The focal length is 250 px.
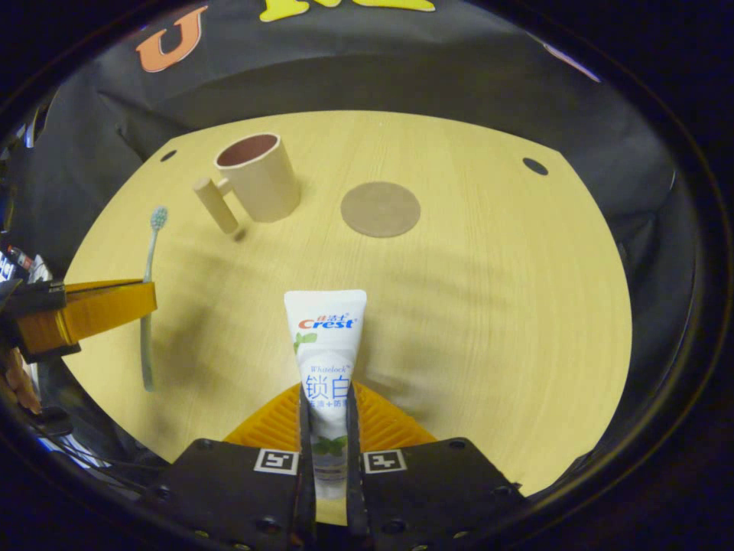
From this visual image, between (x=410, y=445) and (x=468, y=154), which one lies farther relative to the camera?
(x=468, y=154)

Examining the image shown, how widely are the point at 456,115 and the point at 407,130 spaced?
0.562 feet

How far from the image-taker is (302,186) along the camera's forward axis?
32.4 centimetres

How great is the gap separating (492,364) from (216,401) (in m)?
0.29

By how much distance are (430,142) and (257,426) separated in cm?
48.9

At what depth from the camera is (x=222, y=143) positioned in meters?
0.43

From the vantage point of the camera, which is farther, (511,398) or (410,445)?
(511,398)

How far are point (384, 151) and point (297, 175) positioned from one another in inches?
6.03

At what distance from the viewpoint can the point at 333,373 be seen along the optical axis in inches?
4.88

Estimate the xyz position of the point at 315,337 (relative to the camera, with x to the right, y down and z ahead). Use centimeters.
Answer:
(-2.9, 4.0, 13.1)

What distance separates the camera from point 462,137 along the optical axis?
391 millimetres

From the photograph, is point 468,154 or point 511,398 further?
point 468,154

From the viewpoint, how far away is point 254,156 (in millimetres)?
270

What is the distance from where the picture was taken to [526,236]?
0.908ft

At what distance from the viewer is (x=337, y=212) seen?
297mm

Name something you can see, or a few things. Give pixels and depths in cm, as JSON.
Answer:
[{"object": "toothpaste", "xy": [325, 337], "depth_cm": 13.1}]

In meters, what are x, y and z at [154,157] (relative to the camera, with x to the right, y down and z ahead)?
(-0.689, -0.474, 0.487)

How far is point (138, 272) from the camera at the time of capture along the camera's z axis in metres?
0.27
